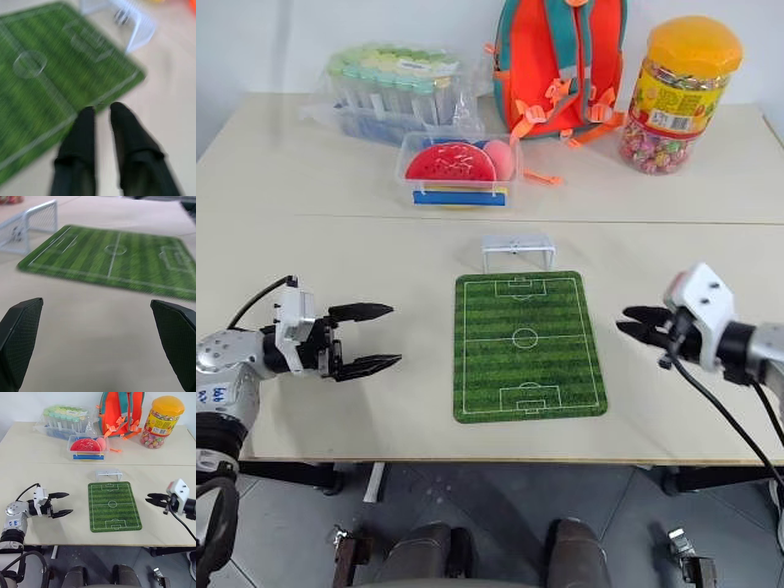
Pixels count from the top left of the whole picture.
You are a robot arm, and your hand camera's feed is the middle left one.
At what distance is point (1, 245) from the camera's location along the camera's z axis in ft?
0.75

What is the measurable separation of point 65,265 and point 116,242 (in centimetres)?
11.4

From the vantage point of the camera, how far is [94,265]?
0.20 meters

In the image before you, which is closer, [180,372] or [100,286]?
[180,372]

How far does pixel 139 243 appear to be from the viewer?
0.906 ft

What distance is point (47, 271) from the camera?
18.8 cm

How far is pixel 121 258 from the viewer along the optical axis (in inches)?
8.90

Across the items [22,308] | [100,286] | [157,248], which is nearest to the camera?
[22,308]

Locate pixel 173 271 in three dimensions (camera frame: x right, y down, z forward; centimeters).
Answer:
(9.4, -2.8, 20.8)

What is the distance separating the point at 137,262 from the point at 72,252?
92 mm

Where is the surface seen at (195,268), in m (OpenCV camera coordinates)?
(0.128, -0.034, 0.220)

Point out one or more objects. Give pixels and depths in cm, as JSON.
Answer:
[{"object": "soccer ball", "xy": [17, 233], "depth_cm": 24.5}]

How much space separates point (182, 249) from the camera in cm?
26.7

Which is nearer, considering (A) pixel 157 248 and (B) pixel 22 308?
(B) pixel 22 308

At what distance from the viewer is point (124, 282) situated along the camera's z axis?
181 millimetres

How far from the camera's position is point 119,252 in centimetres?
24.0

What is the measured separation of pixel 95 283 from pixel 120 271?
1.57 inches
